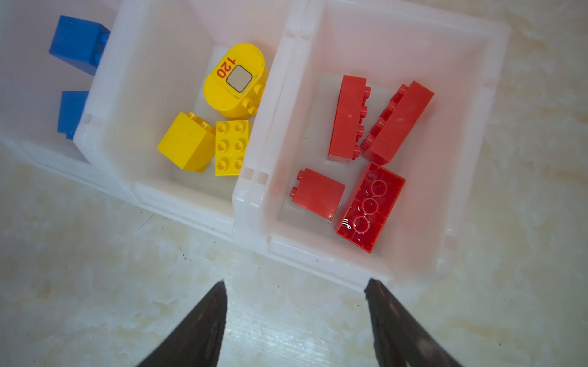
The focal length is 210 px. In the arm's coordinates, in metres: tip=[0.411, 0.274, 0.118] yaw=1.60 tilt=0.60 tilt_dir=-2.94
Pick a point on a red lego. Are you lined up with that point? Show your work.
Red lego: pixel (376, 194)
Where the gripper would land if lowered vertically: (302, 257)
Offset right in the image: about 0.060 m
Offset up in the image: about 0.044 m
Image right, in the arm's axes = (cos(yaw), sin(yaw)) = (cos(1.60), sin(1.60)) = (-0.029, 1.000)
Image up, in the arm's axes = (-sin(yaw), cos(yaw)) = (-1.000, -0.029)
Move = offset right * image right + offset up * image up = 0.060 * (-0.029, 1.000) + 0.044 * (-1.000, -0.029) = (-0.046, 0.059) m
Goal = tip + move = (0.411, 0.274) + (-0.046, 0.059) = (0.365, 0.333) m
Length of the move = sqrt((-0.046)^2 + 0.059^2) = 0.075 m
Lined up (within 0.02 m)? 0.075 >= 0.02, so no
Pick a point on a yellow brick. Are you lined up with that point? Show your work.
Yellow brick: pixel (186, 144)
Where the gripper would land if lowered vertically: (302, 257)
Offset right in the image: about -0.102 m
Offset up in the image: about 0.085 m
Image right, in the arm's axes = (cos(yaw), sin(yaw)) = (cos(1.60), sin(1.60)) = (-0.029, 1.000)
Image up, in the arm's axes = (-sin(yaw), cos(yaw)) = (-1.000, -0.029)
Move = offset right * image right + offset up * image up = -0.102 * (-0.029, 1.000) + 0.085 * (-1.000, -0.029) = (-0.082, -0.104) m
Goal = tip + move = (0.411, 0.274) + (-0.082, -0.104) = (0.329, 0.170) m
Length of the move = sqrt((-0.082)^2 + (-0.104)^2) = 0.132 m
Lined up (within 0.02 m)? 0.132 >= 0.02, so no
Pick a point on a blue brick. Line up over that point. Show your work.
Blue brick: pixel (80, 37)
Where the gripper would land if lowered vertically: (302, 257)
Offset right in the image: about -0.174 m
Offset up in the image: about 0.160 m
Image right, in the arm's axes = (cos(yaw), sin(yaw)) = (cos(1.60), sin(1.60)) = (-0.029, 1.000)
Image up, in the arm's axes = (-sin(yaw), cos(yaw)) = (-1.000, -0.029)
Move = offset right * image right + offset up * image up = -0.174 * (-0.029, 1.000) + 0.160 * (-1.000, -0.029) = (-0.155, -0.179) m
Goal = tip + move = (0.411, 0.274) + (-0.155, -0.179) = (0.256, 0.095) m
Length of the move = sqrt((-0.155)^2 + (-0.179)^2) = 0.237 m
Lined up to begin with (within 0.02 m)? 0.237 >= 0.02, so no
